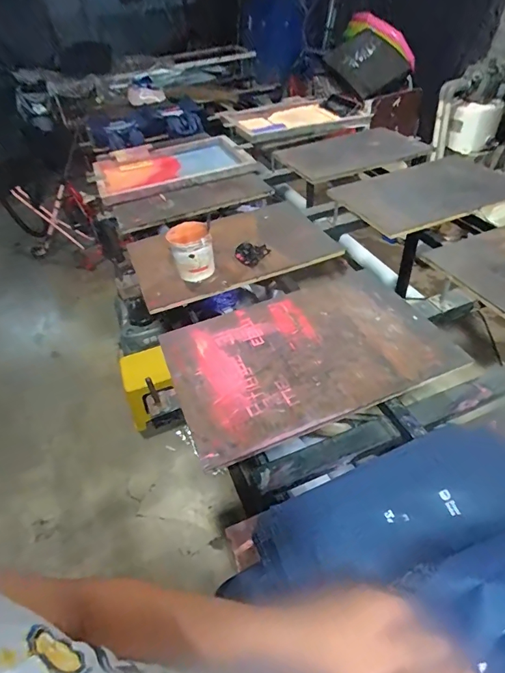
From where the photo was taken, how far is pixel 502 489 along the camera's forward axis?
0.596 m

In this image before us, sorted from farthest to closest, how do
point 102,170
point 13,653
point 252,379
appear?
point 102,170 > point 252,379 > point 13,653

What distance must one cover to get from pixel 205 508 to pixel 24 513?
0.761 m

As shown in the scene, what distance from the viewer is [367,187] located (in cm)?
153.0

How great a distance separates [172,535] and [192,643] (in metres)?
1.259

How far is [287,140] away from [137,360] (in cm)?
147.0

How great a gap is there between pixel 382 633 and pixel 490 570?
0.247m

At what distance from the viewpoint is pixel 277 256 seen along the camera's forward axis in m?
1.280

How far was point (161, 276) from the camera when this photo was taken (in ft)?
3.893

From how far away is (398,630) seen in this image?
36.9cm

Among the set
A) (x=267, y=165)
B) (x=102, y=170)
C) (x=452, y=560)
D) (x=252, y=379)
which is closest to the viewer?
(x=452, y=560)

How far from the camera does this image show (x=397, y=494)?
604 mm

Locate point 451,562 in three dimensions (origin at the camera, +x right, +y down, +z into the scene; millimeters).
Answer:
(270, 305, 537)

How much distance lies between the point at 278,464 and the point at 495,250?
866mm

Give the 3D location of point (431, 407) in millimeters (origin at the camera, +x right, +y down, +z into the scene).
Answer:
(394, 157, 873)

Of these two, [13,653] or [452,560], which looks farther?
[452,560]

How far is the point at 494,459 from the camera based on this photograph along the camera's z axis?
64.0cm

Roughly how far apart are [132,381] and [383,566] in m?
1.438

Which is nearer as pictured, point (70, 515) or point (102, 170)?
point (70, 515)

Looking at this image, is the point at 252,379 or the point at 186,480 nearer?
the point at 252,379

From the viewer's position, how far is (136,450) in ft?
5.935

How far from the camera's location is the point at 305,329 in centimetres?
97.5

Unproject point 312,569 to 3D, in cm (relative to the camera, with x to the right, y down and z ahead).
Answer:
(8.4, 32.5, 55.4)
